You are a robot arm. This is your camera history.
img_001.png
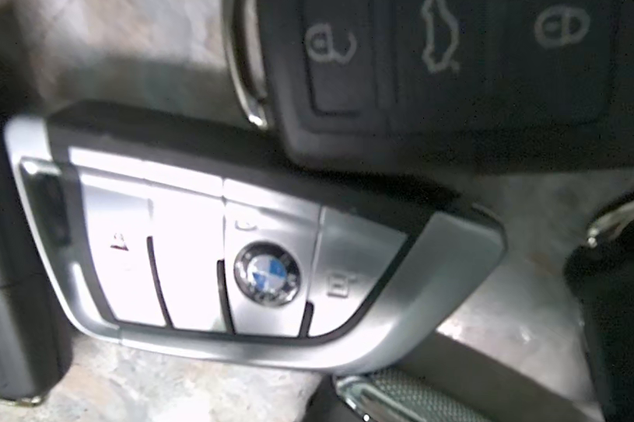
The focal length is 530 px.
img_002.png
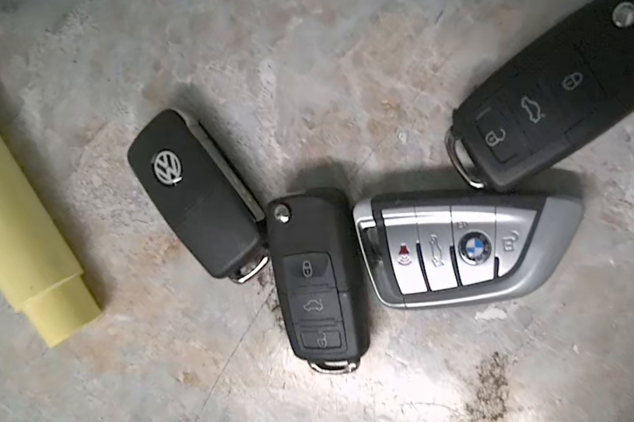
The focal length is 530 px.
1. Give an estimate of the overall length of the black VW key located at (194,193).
6.9cm
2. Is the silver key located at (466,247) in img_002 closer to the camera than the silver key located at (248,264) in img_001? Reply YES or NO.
NO
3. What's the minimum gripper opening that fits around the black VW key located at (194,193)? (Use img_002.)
3.5cm
